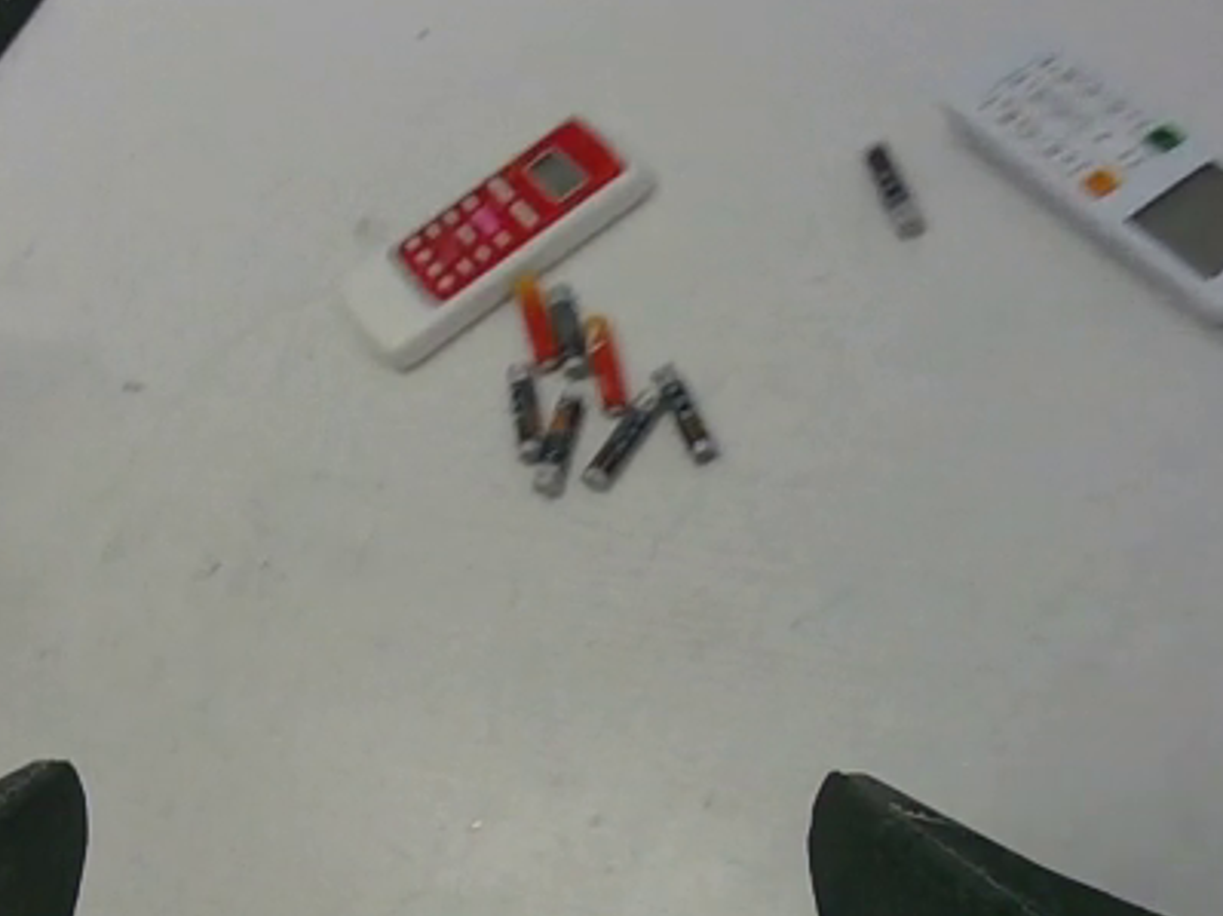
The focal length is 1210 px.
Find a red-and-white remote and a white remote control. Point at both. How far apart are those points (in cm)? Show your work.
Red-and-white remote: pixel (571, 185), depth: about 48.9 cm
White remote control: pixel (1108, 160), depth: about 41.1 cm
Offset across the image: about 17.9 cm
Depth offset = 48.9 - 41.1 = 7.8 cm
Total distance = sqrt(offset across the image^2 + depth offset^2) = sqrt(17.9^2 + 7.8^2) = 19.5 cm
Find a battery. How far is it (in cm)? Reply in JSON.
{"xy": [672, 390], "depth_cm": 44.8}
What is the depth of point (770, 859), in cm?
38.4
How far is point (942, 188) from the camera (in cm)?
45.2
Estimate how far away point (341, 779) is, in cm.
44.3
